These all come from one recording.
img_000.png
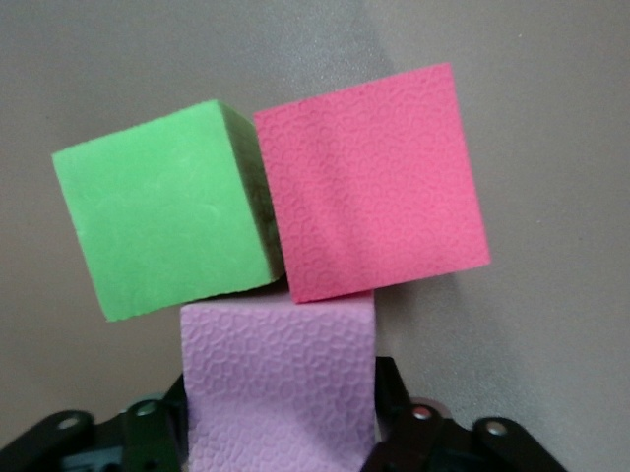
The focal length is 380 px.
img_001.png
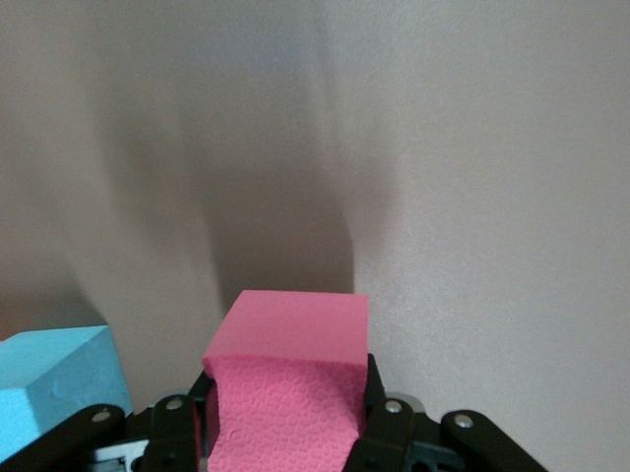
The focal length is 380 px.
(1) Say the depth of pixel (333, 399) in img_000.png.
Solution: Pixel (333, 399) in img_000.png is at a depth of 114mm.
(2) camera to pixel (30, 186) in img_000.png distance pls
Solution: Seen from the camera, pixel (30, 186) in img_000.png lies at a depth of 192mm.
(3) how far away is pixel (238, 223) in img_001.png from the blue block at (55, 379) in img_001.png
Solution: Measured in 3D, the distance from the blue block at (55, 379) in img_001.png to pixel (238, 223) in img_001.png is 114mm.
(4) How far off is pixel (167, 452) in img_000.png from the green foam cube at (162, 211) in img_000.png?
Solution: The actual distance between the green foam cube at (162, 211) in img_000.png and pixel (167, 452) in img_000.png is close to 69mm.
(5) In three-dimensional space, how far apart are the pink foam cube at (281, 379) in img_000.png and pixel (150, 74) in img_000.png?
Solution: The direct distance between the pink foam cube at (281, 379) in img_000.png and pixel (150, 74) in img_000.png works out to 153mm.
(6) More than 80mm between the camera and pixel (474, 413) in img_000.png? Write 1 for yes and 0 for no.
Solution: 1
